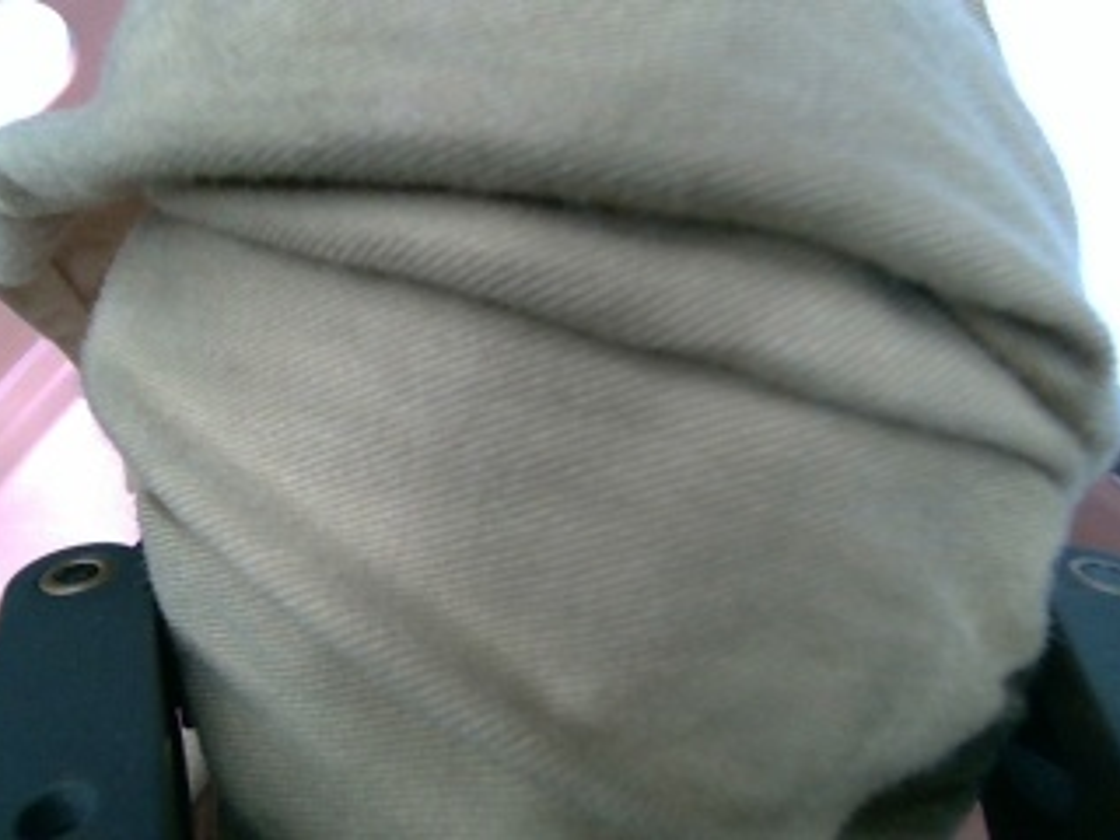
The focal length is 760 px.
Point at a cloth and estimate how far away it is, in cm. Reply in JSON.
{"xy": [593, 526], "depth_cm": 5.6}
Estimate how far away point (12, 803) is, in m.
0.05
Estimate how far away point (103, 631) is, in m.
0.07
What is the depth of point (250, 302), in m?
0.06
